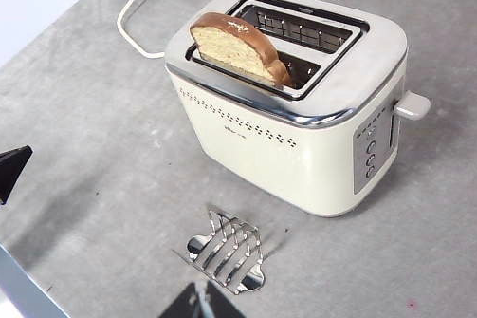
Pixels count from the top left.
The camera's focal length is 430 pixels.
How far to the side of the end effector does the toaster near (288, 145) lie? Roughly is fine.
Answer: right: 9 cm
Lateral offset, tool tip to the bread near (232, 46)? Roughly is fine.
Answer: right: 3 cm
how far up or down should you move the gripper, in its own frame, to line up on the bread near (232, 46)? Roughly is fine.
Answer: up: 7 cm
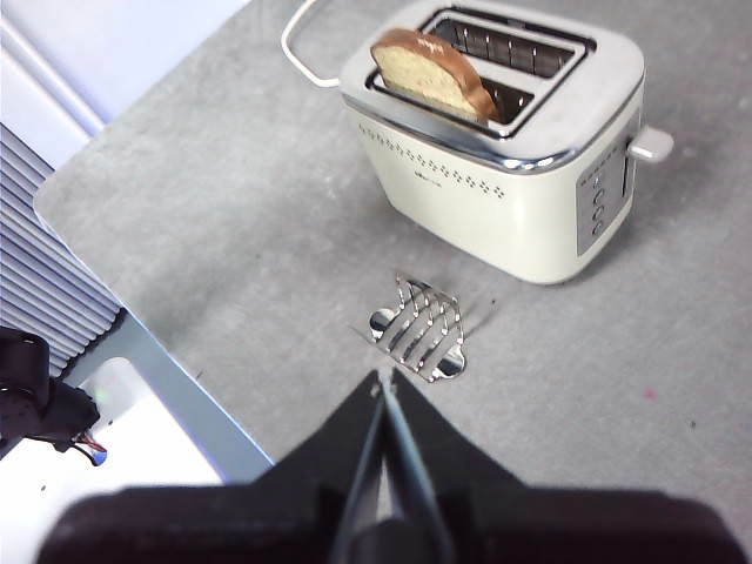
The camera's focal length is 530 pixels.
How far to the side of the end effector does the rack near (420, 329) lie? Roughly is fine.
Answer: right: 3 cm
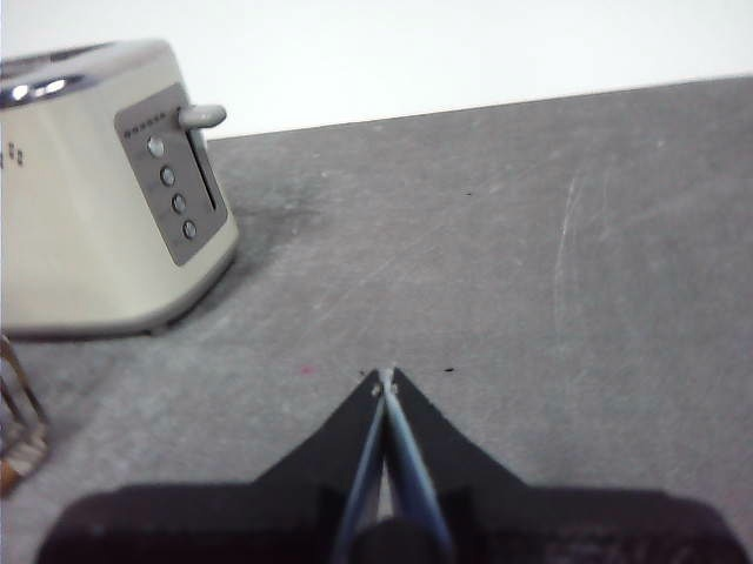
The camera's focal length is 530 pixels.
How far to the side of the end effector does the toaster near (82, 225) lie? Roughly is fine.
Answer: left: 19 cm
